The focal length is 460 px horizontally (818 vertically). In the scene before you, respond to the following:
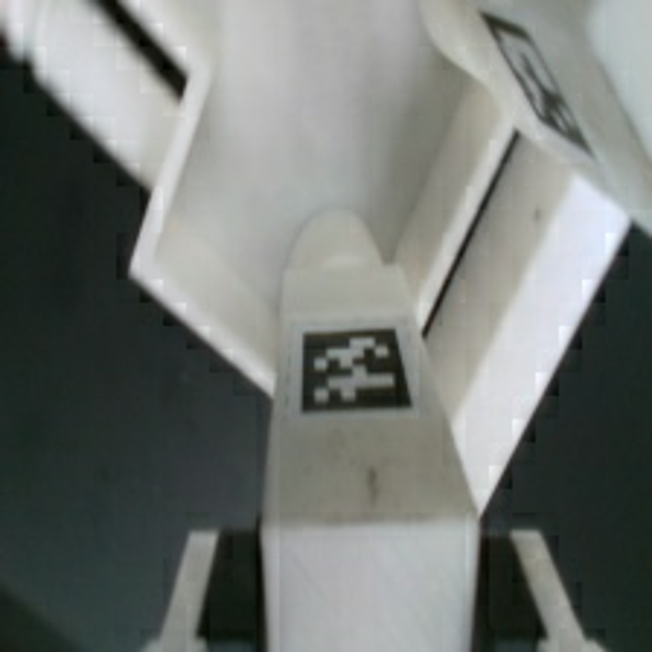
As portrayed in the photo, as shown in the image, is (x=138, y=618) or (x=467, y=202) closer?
(x=467, y=202)

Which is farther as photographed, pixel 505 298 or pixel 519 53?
pixel 505 298

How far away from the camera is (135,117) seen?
116 millimetres

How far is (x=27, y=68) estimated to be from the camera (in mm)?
128

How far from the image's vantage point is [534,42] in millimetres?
72

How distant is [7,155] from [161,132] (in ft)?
0.170

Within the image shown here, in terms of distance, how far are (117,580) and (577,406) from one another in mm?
176

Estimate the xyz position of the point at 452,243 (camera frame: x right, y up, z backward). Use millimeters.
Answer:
(32, 12, -122)

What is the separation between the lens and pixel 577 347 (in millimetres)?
170

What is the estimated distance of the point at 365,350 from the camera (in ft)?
0.283

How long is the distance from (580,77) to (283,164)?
9.1 cm

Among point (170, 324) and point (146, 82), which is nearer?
point (146, 82)

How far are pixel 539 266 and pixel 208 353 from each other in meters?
0.104

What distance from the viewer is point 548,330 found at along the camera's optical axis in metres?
0.135

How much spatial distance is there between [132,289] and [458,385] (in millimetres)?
104

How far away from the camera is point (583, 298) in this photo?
13.3 centimetres

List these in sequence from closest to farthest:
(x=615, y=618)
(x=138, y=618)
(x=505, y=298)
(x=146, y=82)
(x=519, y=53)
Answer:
(x=519, y=53) → (x=146, y=82) → (x=505, y=298) → (x=138, y=618) → (x=615, y=618)

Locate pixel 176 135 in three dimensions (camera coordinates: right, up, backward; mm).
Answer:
(-36, 24, -108)

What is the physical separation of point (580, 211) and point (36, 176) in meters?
0.155

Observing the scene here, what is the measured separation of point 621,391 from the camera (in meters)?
0.177

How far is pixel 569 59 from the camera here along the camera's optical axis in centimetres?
6.3

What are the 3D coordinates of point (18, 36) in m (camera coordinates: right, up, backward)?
(-0.074, 0.038, -0.108)

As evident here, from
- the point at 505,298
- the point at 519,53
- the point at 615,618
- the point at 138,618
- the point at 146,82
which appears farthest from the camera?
the point at 615,618
